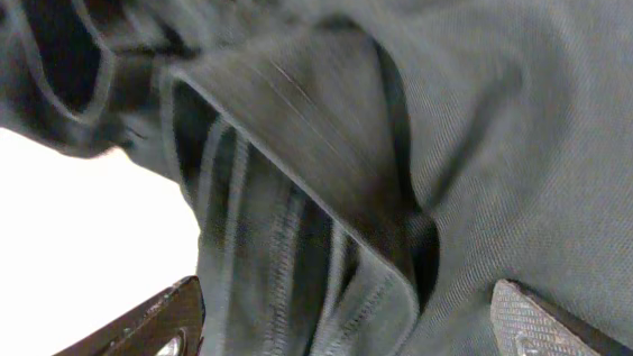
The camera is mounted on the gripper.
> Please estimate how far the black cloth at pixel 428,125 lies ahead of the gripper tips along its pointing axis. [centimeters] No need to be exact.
Around 4 cm to go.
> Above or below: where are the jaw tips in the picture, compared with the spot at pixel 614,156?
The jaw tips appear below the spot at pixel 614,156 in the picture.
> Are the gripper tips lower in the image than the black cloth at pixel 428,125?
Yes.
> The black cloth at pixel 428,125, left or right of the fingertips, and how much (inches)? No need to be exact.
Estimate: 1 in to the right.
